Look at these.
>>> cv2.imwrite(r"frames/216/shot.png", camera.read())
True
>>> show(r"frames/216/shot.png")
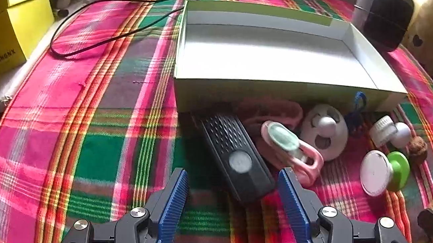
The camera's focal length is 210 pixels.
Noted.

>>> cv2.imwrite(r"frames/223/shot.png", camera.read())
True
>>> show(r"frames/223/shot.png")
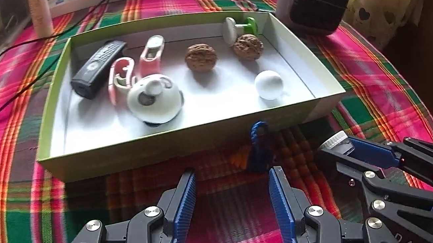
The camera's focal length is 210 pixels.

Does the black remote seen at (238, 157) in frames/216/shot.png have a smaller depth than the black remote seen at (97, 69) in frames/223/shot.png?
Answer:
yes
